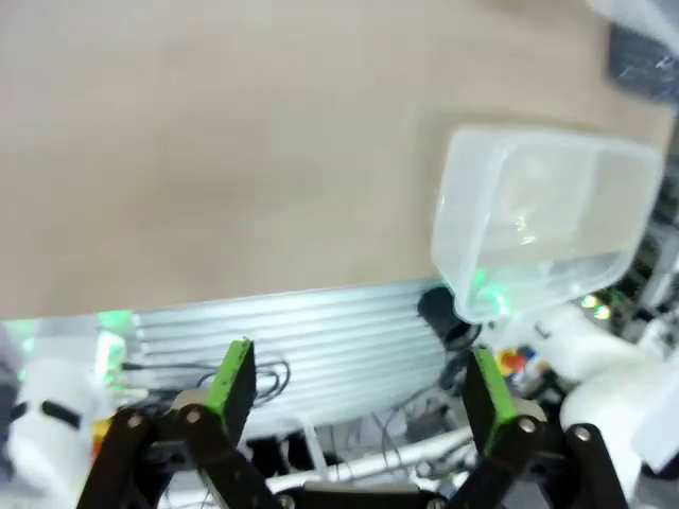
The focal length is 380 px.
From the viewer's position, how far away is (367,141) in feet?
1.15

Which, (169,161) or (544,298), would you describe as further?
(544,298)

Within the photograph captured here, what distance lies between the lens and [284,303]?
60.3cm

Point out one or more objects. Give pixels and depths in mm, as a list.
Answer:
- grooved metal rail (309, 330): 651 mm

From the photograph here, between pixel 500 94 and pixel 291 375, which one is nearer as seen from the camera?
pixel 500 94

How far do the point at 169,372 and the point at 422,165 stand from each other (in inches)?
20.31

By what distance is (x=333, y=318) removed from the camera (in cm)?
65.5

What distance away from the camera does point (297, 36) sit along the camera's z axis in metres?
0.28

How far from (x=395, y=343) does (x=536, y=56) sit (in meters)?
0.56

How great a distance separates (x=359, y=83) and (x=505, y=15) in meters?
0.18

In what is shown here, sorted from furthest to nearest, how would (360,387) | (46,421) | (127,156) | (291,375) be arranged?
(360,387) > (291,375) > (46,421) > (127,156)

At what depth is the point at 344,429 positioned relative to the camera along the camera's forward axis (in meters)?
0.84

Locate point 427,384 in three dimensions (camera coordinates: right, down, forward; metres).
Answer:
(0.205, 0.292, 0.858)

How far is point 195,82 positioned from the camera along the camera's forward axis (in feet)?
0.90

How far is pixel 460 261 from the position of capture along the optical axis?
0.35 meters

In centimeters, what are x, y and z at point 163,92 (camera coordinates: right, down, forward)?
(-14.3, -13.6, 27.0)

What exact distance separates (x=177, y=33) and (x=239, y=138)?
107 millimetres

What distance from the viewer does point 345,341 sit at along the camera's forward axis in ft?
2.27
